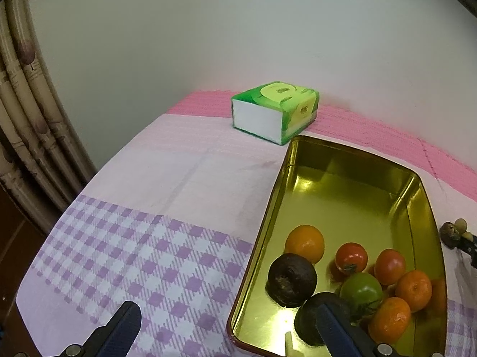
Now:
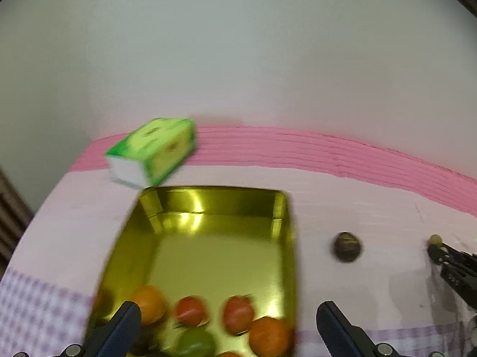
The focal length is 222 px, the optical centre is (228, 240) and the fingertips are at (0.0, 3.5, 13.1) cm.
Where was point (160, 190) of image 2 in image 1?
[309, 142]
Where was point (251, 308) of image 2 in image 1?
[403, 262]
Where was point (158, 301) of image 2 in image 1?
[322, 243]
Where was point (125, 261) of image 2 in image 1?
[274, 200]
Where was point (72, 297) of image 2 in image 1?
[189, 231]
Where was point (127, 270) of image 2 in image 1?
[276, 209]
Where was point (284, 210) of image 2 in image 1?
[411, 189]
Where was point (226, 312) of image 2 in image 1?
[382, 262]
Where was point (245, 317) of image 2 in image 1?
[399, 269]
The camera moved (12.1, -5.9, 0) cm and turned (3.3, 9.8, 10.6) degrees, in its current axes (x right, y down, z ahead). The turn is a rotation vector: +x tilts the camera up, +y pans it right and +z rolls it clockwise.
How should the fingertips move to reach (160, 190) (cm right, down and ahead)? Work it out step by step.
In image 1: (309, 142)
Lens distortion: too large to triangulate
Estimated depth ≈ 27.0 cm
Right of the camera ≈ -8.7 cm
Down from the camera ≈ -6.4 cm
From the fingertips = (right, down, depth) − fingertips = (-8.7, -6.4, 27.0) − (0.0, 3.5, 13.1) = (-8.7, -9.9, 13.9) cm
Between the fingers? no
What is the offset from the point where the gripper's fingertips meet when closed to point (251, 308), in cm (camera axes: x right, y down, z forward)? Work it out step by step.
In image 1: (403, 262)
Lens distortion: too large to triangulate
Estimated depth ≈ 19.2 cm
Right of the camera ≈ 2.0 cm
Down from the camera ≈ 6.1 cm
From the fingertips = (right, down, depth) − fingertips = (2.0, 6.1, 19.2) − (0.0, 3.5, 13.1) = (2.0, 2.6, 6.1) cm
Between the fingers? no
